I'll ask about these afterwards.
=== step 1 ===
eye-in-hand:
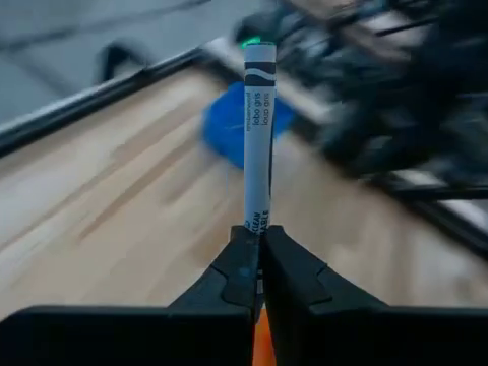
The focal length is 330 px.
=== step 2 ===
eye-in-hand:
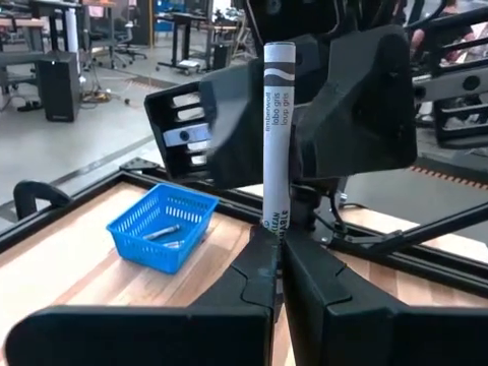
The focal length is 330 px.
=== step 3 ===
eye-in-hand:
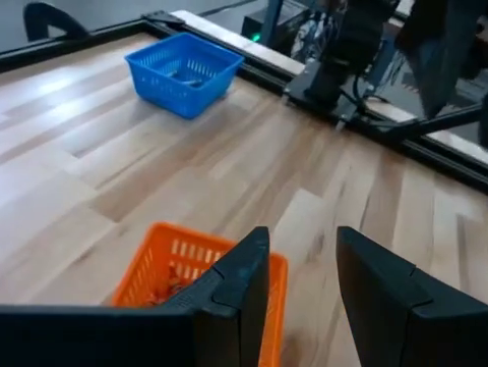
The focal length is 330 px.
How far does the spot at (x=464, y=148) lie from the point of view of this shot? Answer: 0.605 meters.
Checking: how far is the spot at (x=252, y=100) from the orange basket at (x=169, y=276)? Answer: 0.360 meters.
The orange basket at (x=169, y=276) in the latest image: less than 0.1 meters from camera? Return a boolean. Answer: False
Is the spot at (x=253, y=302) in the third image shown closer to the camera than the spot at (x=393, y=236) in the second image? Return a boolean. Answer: True
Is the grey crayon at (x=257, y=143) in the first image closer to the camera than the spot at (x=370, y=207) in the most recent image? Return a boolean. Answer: True
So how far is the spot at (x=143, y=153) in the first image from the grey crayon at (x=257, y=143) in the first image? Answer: 0.398 meters.
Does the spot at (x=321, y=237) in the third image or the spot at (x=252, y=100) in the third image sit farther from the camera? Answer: The spot at (x=252, y=100) in the third image.
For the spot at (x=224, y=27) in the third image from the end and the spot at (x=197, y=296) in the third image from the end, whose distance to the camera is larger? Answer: The spot at (x=224, y=27) in the third image from the end.
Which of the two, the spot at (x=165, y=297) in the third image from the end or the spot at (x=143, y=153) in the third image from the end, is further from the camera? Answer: The spot at (x=143, y=153) in the third image from the end.
